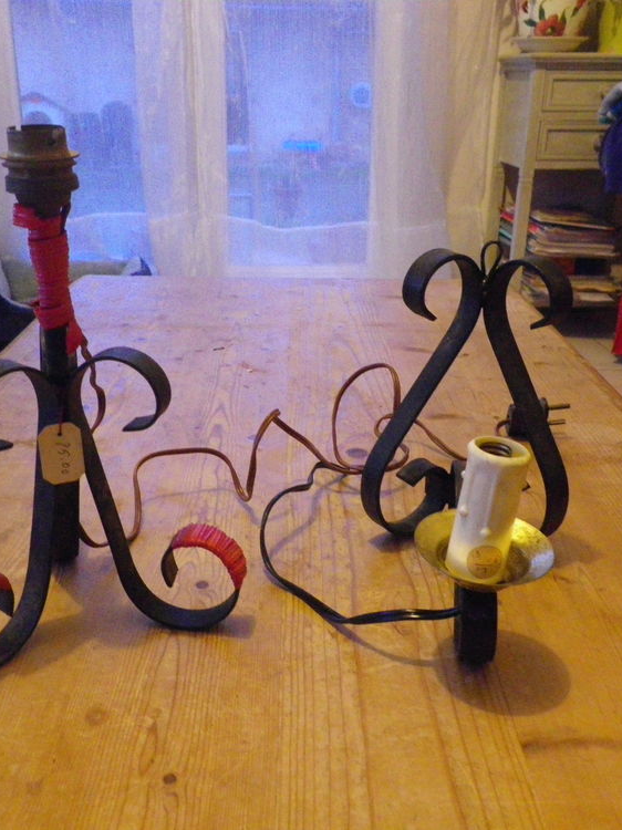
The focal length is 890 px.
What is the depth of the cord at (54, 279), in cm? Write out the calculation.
Opposite edges: (31, 209), (68, 353)
Physical size ≈ 6.9 cm
Apparent size = √((68 - 31)² + (353 - 209)²) = 149 px
Depth = focal length · physical size / apparent size = 890 · 6.9 / 149 = 41.2 cm
